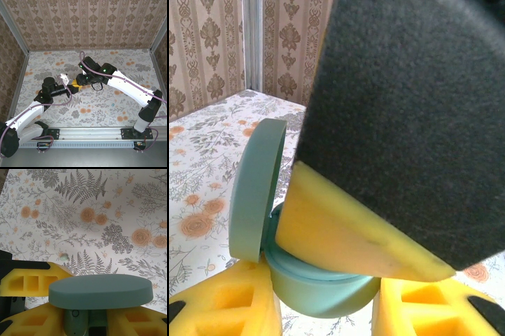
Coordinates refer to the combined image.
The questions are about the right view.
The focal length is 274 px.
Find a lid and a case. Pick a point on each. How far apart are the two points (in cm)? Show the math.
Lid: at (255, 189), depth ≈ 6.3 cm
Case: at (318, 290), depth ≈ 7.1 cm
Difference across the image ≈ 3.1 cm
Depth difference = 7.1 − 6.3 = 0.8 cm
Total distance = √(difference across the image² + depth difference²) = √(3.1² + 0.8²) = 3.2 cm
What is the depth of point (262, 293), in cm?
6.5
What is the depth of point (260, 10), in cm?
75.9
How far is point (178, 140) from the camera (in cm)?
55.7
